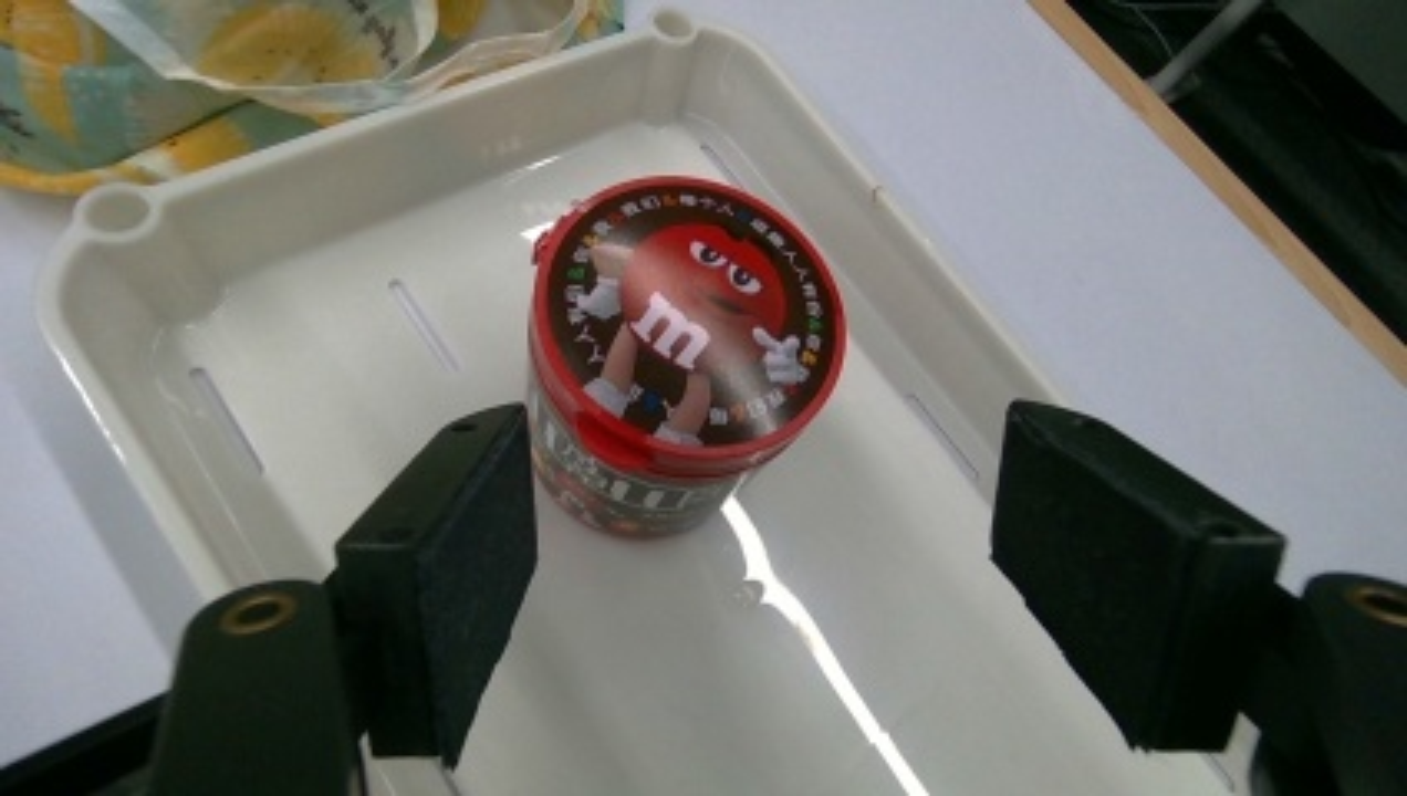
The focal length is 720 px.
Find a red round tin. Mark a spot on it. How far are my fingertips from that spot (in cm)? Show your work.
Where the fingertips would meet: pixel (758, 453), depth ≈ 11.2 cm
Red round tin: pixel (685, 330), depth ≈ 13.9 cm
Forward = object depth − fingertip depth = 13.9 − 11.2 = 2.7 cm
Right of the fingertips ≈ -1.2 cm
Down from the fingertips ≈ -2.2 cm
Distance = √(forward² + right² + down²) = √(2.7² + (-1.2)² + (-2.2)²) = 3.7 cm
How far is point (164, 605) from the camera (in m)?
0.17
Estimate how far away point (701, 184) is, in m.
0.16
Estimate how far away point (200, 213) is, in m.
0.17
